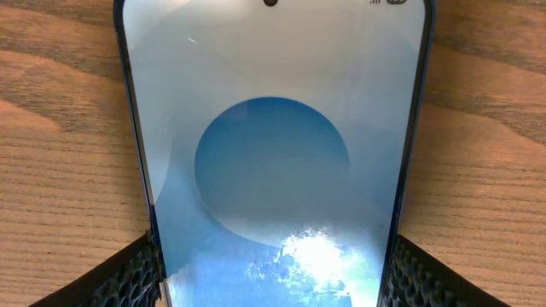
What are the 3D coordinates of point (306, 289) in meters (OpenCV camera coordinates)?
(0.010, 0.044, 0.090)

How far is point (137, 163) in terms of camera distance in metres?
0.086

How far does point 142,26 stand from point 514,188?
11.7cm

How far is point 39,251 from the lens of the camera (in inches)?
3.88

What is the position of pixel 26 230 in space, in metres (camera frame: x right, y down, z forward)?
(-0.087, 0.027, 0.096)

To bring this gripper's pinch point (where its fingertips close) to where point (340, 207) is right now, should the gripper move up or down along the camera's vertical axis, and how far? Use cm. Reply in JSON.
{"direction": "up", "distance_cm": 1.8}

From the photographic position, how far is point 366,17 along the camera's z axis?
63 millimetres

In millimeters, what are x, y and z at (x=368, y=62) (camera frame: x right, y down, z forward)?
(22, -22, 67)

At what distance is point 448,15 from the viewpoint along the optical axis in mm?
71

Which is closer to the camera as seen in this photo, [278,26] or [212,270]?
[278,26]

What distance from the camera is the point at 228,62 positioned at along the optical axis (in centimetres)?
6.7

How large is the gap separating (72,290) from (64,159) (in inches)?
1.74

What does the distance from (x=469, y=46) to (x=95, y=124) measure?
0.108 metres

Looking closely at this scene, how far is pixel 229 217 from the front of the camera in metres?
0.082

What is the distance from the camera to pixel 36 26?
73mm

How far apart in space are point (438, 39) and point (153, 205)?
0.091 metres

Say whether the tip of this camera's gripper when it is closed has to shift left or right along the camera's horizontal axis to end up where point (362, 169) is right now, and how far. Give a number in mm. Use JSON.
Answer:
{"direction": "right", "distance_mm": 25}

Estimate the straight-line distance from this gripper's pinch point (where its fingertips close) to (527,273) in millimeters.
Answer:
92

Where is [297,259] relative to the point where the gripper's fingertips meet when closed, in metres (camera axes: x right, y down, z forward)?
(0.008, -0.001, -0.009)

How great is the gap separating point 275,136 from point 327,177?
1.9cm

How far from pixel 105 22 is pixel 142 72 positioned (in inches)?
0.78

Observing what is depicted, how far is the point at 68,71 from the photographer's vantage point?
7.7cm

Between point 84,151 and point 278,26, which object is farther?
point 84,151

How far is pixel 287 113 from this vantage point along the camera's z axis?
71 mm

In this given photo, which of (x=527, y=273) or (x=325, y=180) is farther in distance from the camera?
(x=527, y=273)
